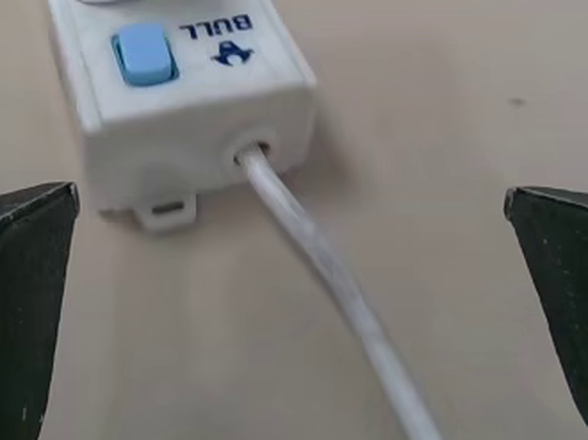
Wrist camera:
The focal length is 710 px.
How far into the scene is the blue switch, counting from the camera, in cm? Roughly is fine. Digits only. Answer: 17
